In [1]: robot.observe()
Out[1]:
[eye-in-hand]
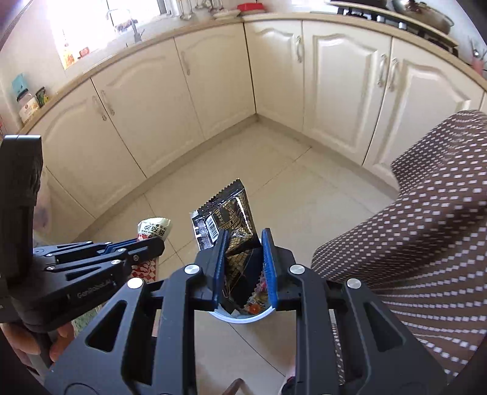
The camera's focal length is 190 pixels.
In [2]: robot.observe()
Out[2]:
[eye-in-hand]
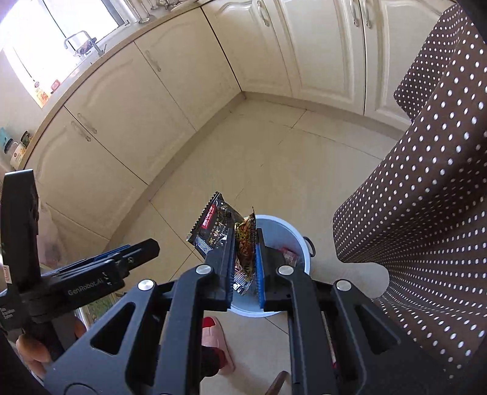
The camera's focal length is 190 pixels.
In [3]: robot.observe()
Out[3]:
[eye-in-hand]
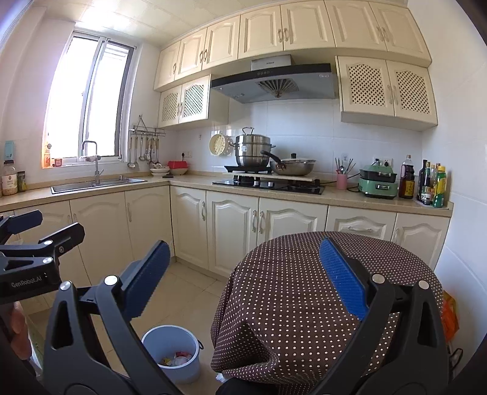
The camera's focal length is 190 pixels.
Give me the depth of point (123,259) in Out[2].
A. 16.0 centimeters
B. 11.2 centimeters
B
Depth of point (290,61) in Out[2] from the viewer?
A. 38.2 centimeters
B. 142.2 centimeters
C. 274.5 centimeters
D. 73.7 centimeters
D
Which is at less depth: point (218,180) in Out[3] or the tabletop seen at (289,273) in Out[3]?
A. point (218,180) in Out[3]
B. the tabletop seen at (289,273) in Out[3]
B
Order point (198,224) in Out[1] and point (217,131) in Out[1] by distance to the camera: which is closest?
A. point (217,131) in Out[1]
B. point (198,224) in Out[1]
B
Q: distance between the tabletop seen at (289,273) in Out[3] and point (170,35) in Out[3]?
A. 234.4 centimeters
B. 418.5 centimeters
A
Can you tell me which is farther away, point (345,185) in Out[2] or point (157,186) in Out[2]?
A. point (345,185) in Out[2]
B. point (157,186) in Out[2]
B
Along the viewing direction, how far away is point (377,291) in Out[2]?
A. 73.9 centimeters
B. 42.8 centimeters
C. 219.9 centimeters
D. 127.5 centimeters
B
